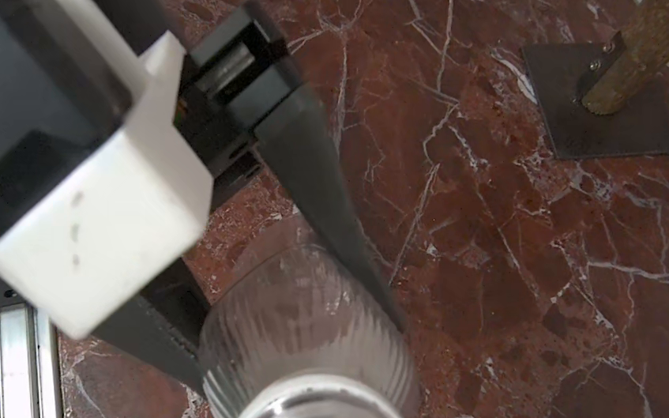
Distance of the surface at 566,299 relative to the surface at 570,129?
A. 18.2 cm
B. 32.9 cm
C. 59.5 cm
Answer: A.
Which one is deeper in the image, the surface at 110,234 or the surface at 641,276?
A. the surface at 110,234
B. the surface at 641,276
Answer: B.
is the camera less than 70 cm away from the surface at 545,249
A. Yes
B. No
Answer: A.
